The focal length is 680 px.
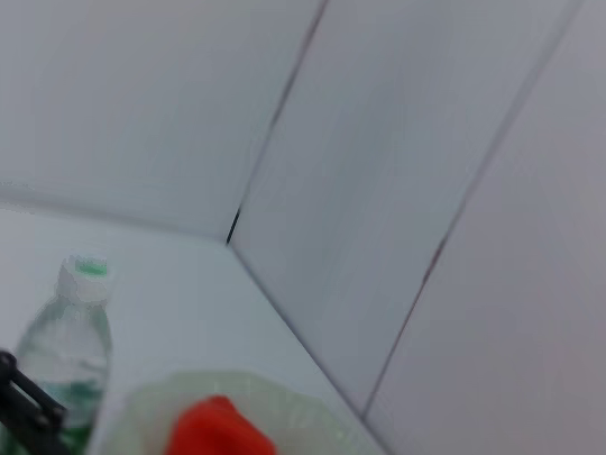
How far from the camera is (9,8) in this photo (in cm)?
76.6

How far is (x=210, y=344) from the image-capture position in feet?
2.443

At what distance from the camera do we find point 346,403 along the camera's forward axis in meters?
0.730

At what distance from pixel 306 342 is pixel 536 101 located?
1.299 ft

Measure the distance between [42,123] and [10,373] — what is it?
1.769 feet

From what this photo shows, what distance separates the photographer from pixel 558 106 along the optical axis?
1.824ft

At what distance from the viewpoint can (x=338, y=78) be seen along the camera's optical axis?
83.8 centimetres

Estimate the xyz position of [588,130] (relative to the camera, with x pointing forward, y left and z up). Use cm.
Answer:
(52.8, -22.4, 7.6)

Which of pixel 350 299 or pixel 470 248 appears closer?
pixel 470 248

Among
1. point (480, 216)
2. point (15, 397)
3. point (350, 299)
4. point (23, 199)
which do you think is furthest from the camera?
point (23, 199)

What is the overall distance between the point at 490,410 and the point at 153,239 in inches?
20.94

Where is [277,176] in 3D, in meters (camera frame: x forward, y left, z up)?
(0.931, 0.035, 0.069)

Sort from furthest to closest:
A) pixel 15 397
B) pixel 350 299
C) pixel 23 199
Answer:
pixel 23 199, pixel 350 299, pixel 15 397

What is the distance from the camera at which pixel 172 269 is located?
34.60 inches

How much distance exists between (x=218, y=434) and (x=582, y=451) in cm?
26.9

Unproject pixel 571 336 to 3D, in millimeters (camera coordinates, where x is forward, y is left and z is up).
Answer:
(515, -206, -83)

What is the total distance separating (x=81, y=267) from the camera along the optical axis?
415 mm

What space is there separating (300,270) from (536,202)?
1.188 ft

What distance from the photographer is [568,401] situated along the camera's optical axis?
0.511 m

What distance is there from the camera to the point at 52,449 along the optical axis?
1.193 ft

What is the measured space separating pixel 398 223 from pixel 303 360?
20.4 cm

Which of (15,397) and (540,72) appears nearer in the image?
(15,397)

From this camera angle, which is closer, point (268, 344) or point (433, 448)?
point (433, 448)
